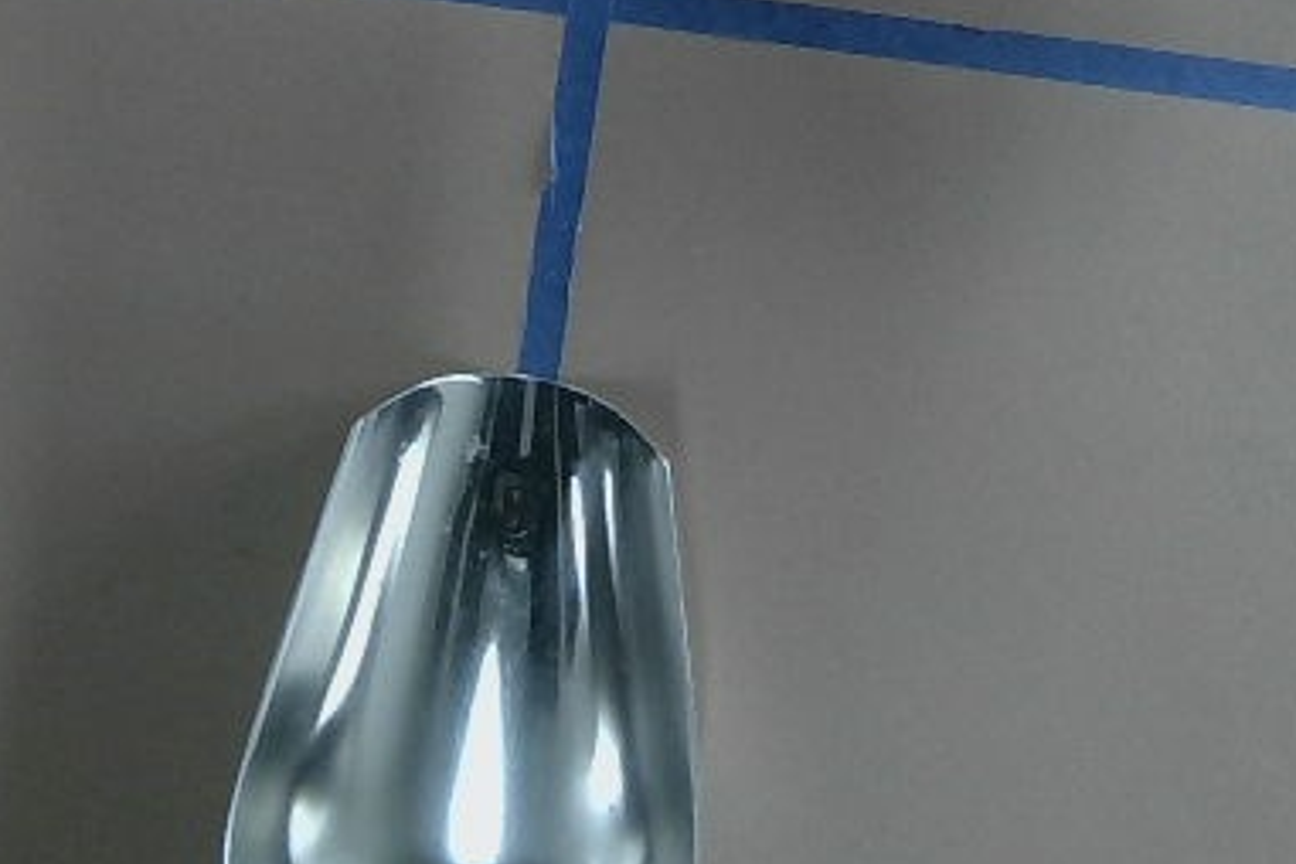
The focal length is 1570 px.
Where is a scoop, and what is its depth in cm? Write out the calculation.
Location: (460, 845)
Edges: (253, 733), (692, 733)
Size in the image = 692 - 253 = 439 px
Real size ~ 9.5 cm
Distance = focal length * real size / size in the image = 1570 * 9.5 / 439 = 34.0 cm
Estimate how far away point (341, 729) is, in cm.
33.7
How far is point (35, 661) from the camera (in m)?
0.361
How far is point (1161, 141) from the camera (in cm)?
36.4
